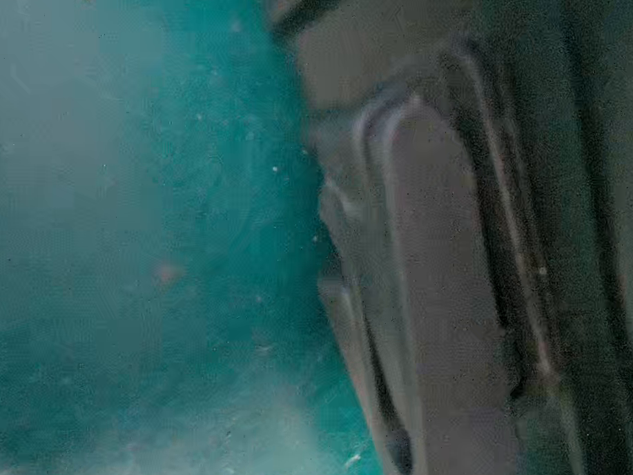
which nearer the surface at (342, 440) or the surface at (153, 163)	surface at (153, 163)
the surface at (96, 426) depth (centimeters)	10
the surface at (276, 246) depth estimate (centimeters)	11
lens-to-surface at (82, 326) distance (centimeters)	10
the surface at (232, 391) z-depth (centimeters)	11
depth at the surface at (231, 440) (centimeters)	11
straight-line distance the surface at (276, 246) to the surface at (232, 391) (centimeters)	3
